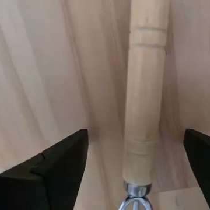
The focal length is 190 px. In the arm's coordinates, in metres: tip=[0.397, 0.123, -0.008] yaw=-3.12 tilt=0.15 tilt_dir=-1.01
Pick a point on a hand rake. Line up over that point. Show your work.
Hand rake: at (145, 99)
Going straight down, the gripper lands at: (138, 139)
Error right in the picture ~ 0.003 m
Error up in the picture ~ 0.026 m
Picture right, in the arm's axes = (cos(yaw), sin(yaw)) = (cos(-3.12), sin(-3.12)) = (-1.000, -0.022)
Picture up, in the arm's axes = (-sin(yaw), cos(yaw)) = (0.022, -1.000)
Move = error right * picture right + error up * picture up = 0.003 * (-1.000, -0.022) + 0.026 * (0.022, -1.000) = (-0.002, -0.026) m
Goal = tip + move = (0.397, 0.123) + (-0.002, -0.026) = (0.395, 0.097) m
Length of the move = sqrt((-0.002)**2 + (-0.026)**2) = 0.026 m
Lined up before moving (within 0.02 m)? 0.026 >= 0.02, so no
